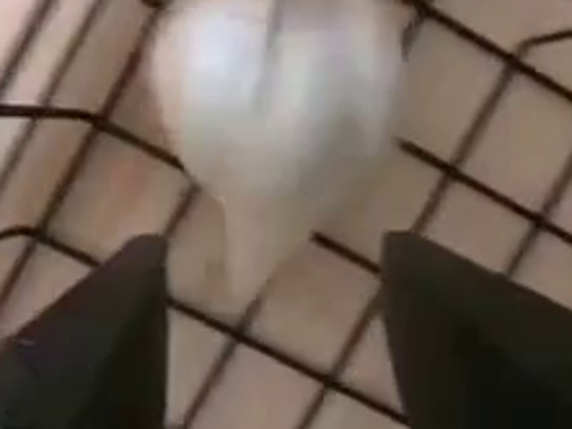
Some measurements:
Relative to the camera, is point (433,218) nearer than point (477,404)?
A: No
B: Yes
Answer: A
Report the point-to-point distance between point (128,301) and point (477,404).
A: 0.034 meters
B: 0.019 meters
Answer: A
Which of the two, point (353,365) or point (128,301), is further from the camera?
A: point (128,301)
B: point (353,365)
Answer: B
